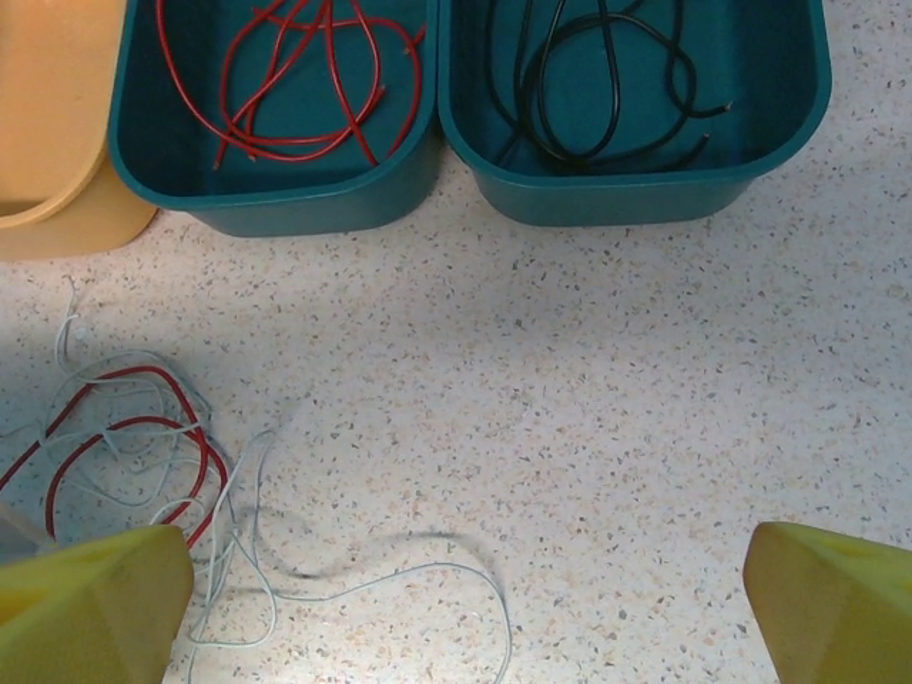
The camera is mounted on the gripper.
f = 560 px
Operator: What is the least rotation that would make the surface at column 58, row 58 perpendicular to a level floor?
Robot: 89°
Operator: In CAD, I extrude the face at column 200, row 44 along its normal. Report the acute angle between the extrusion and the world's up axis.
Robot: 80°
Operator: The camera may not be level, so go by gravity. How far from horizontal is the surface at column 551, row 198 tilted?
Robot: 80°
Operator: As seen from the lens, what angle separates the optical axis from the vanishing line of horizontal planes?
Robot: 73°
